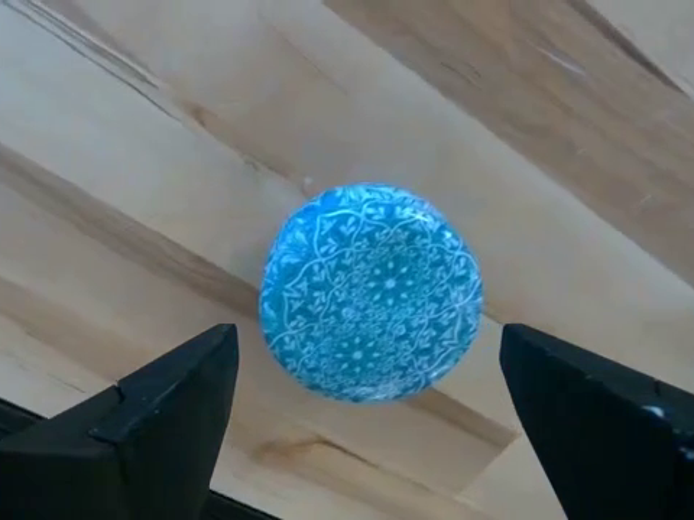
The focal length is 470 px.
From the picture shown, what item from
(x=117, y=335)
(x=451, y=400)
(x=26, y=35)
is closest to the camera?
(x=26, y=35)

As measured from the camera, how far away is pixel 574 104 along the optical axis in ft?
0.51

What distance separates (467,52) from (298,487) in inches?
7.49

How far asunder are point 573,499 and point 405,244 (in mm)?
65

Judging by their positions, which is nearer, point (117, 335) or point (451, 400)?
point (117, 335)

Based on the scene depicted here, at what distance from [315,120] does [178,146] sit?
45mm

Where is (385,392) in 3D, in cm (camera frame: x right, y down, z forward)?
(1.1, 3.8, 13.6)

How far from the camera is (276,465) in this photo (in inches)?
8.09

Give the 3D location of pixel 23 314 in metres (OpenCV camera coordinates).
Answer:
(-0.119, 0.020, 0.168)

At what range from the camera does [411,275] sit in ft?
0.41

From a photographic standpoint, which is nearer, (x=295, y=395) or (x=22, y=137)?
(x=22, y=137)

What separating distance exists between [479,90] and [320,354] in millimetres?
97

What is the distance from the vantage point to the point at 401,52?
14.4cm

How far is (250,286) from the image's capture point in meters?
0.17

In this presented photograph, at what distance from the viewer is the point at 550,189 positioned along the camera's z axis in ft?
0.54

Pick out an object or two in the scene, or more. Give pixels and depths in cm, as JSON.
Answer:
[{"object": "blue patterned tin", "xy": [372, 314], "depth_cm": 12.7}]

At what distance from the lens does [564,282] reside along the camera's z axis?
180 mm

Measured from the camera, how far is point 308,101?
0.483 ft
